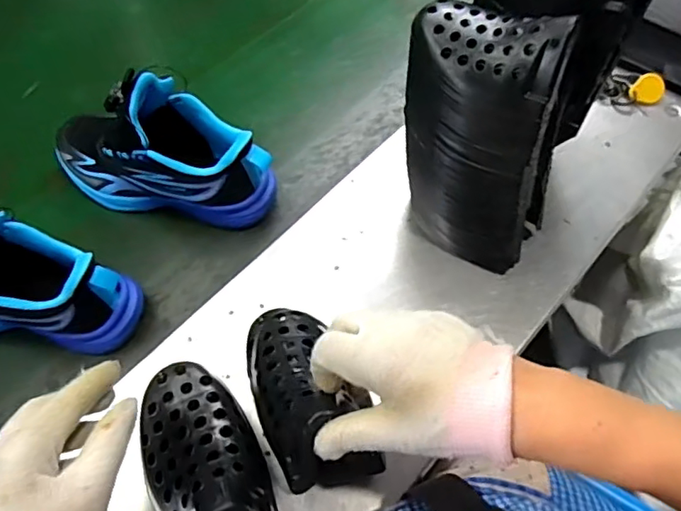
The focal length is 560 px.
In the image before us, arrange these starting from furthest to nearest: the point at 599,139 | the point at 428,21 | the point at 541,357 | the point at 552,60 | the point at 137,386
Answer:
the point at 541,357 > the point at 599,139 > the point at 137,386 > the point at 428,21 > the point at 552,60

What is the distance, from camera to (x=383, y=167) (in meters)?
0.576

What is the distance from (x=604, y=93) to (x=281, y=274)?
41.9cm

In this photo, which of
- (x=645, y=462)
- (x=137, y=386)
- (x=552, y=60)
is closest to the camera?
(x=645, y=462)

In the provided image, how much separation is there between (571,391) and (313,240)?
1.007 ft

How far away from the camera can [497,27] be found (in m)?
0.401

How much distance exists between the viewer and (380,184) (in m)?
0.566

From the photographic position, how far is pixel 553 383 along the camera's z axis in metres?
0.292

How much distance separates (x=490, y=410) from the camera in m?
0.278

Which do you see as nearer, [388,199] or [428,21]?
[428,21]

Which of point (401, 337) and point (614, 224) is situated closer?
point (401, 337)

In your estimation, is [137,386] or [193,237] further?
[193,237]

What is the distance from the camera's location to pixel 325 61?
27.76 inches

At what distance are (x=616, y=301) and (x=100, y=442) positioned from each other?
2.026ft

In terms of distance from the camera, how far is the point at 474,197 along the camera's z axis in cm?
46.6

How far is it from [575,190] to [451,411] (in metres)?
0.368

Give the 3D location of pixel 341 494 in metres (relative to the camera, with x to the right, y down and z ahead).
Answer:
(0.001, 0.185, 0.434)

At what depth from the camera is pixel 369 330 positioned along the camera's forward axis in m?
0.319

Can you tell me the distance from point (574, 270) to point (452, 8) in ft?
0.878

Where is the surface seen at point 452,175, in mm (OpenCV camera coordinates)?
(93, -67, 465)

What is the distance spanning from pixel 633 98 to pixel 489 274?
28.5cm

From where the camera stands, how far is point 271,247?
55.1 cm

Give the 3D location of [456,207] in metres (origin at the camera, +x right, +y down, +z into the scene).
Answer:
(0.102, -0.042, 0.488)
